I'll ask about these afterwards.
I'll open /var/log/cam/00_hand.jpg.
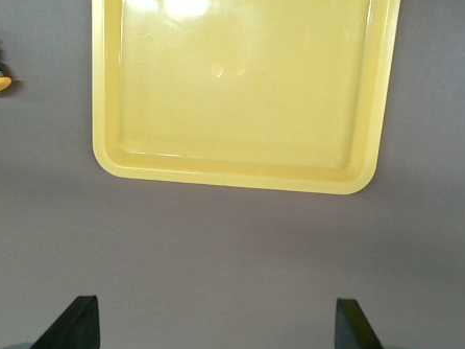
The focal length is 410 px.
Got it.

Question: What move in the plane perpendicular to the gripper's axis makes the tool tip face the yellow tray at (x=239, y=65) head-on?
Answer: right: 0 centimeters, up: 13 centimeters

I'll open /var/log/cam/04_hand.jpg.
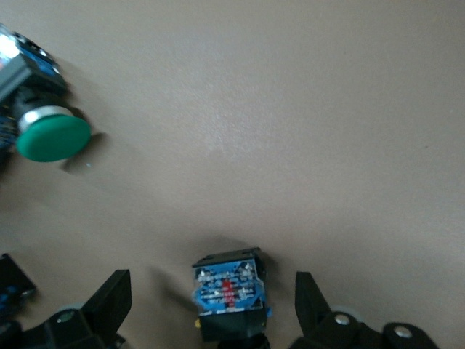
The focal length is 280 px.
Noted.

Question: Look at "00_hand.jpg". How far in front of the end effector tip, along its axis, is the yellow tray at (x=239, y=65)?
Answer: roughly 33 centimeters

